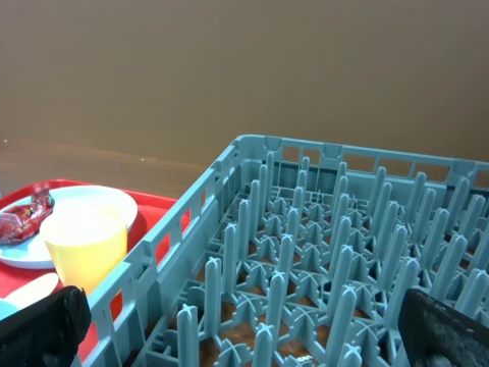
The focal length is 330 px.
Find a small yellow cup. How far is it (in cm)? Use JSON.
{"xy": [83, 230], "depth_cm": 32.6}
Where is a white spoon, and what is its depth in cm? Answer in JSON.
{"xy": [37, 290], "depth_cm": 32.4}
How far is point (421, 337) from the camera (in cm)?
8.3
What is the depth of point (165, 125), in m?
0.661
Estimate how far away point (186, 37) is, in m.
0.585
